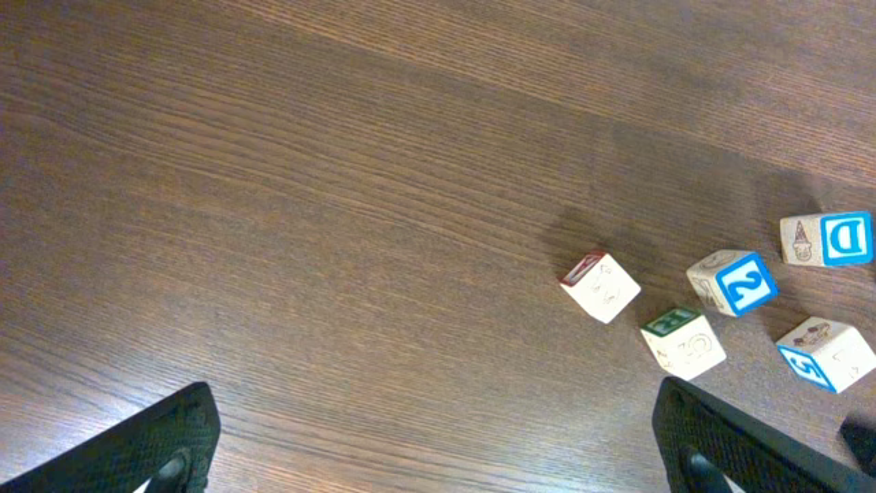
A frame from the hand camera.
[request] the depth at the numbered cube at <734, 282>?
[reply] It's 26.3 centimeters away.
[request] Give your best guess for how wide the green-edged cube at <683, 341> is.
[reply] Somewhere near 3.8 centimeters.
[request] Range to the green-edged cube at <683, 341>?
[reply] It's 26.4 centimeters away.
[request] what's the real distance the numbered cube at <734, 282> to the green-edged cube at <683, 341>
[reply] Around 4.6 centimeters.
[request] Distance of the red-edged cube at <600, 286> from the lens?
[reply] Roughly 26.3 centimeters from the viewpoint.
